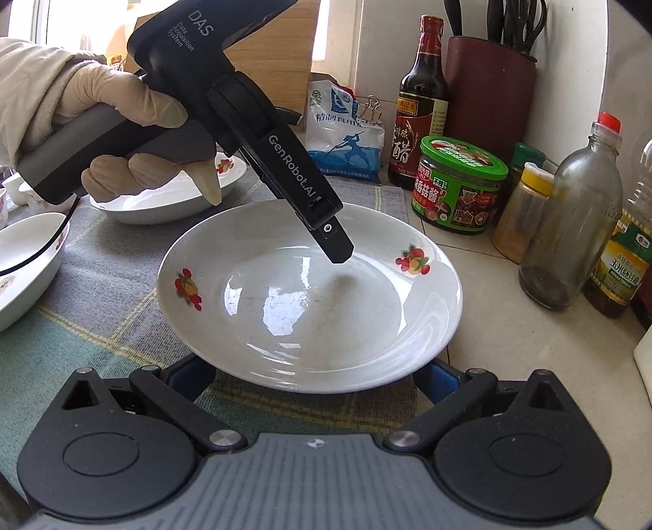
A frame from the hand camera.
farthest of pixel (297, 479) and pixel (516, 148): pixel (516, 148)
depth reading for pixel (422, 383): 11.3 centimetres
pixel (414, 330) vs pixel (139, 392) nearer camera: pixel (139, 392)
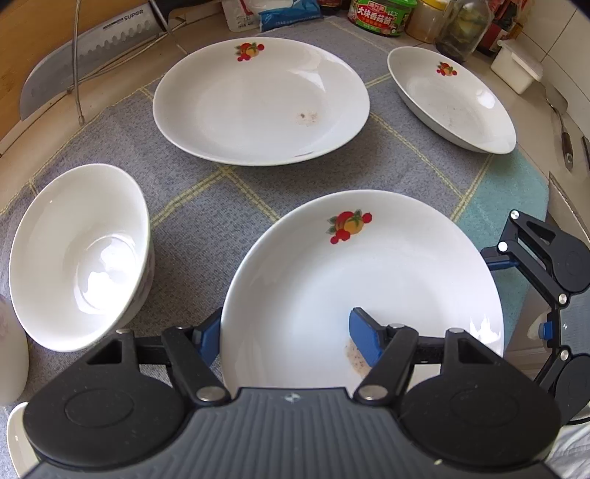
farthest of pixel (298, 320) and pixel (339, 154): pixel (339, 154)
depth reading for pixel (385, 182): 20.9 centimetres
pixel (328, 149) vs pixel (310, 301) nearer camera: pixel (310, 301)
